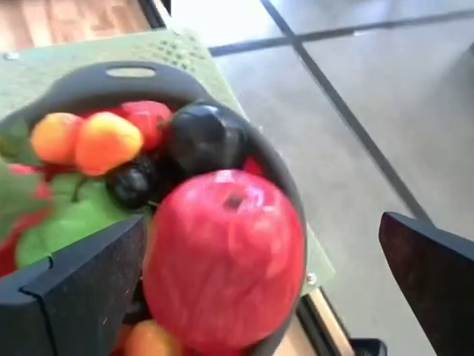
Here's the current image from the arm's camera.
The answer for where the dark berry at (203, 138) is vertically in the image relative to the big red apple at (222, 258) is up.
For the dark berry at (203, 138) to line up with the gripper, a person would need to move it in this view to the right.
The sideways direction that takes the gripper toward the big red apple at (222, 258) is left.
